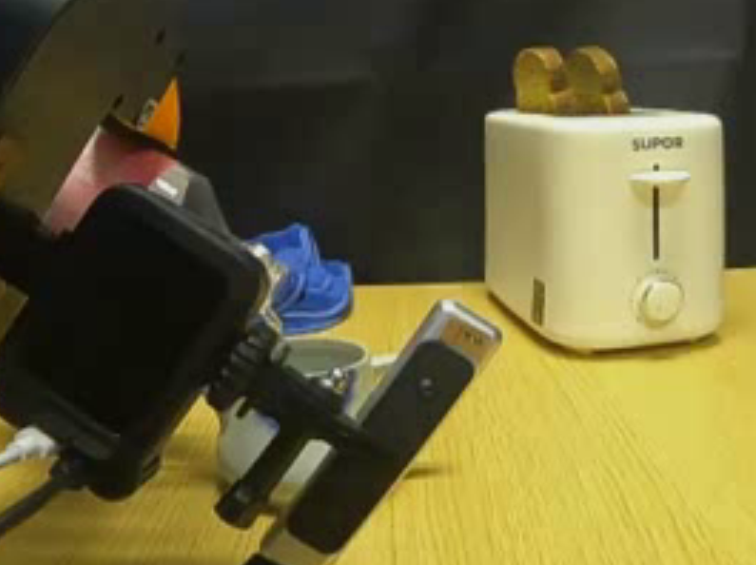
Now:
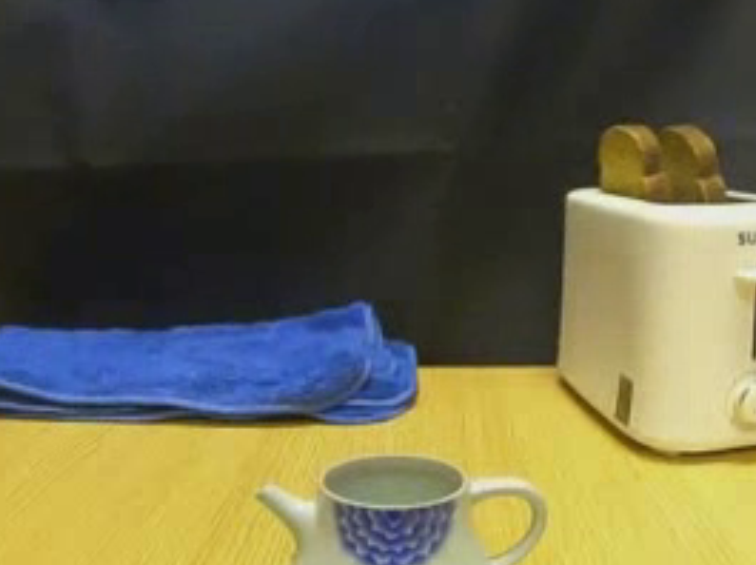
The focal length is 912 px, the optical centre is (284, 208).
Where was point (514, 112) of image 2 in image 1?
[437, 44]
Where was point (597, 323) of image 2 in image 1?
[515, 234]
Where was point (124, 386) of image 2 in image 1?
hidden
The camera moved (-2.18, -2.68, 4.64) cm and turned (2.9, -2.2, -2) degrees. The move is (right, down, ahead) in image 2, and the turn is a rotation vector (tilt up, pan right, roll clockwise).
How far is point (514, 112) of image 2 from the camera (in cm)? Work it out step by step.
Match in image 1: (437, 44)
Lens distortion: too large to triangulate
Estimated depth: about 70.0 cm
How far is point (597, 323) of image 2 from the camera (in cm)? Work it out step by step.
Match in image 1: (515, 234)
Lens distortion: too large to triangulate
Estimated depth: about 57.2 cm
